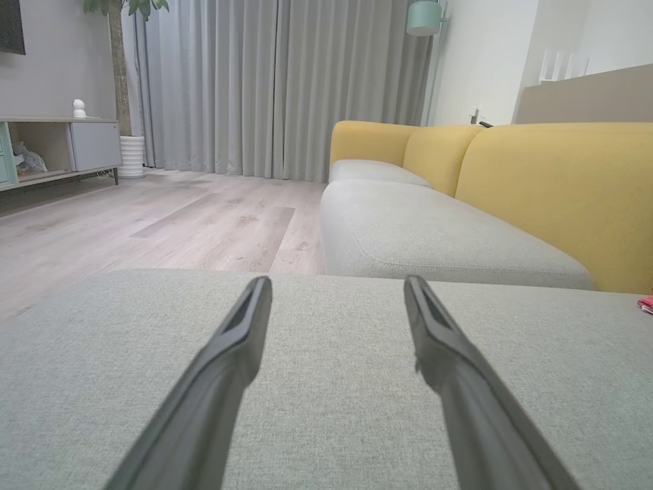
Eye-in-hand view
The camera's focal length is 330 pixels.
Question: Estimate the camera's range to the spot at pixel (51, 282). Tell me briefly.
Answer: In camera coordinates, the spot at pixel (51, 282) has a depth of 113.3 cm.

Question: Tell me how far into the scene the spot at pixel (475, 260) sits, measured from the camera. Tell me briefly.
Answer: From the lens, the spot at pixel (475, 260) is about 69.0 cm away.

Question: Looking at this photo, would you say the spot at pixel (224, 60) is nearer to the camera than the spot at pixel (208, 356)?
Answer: No.

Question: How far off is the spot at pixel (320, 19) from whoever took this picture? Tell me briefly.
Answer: In this image, the depth of the spot at pixel (320, 19) is roughly 329.6 cm.

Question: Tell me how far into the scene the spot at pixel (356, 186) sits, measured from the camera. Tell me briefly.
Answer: From where the picture was taken, the spot at pixel (356, 186) is about 136.2 cm away.

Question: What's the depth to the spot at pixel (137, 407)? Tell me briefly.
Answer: Measured from the camera, the spot at pixel (137, 407) is 23.1 cm away.

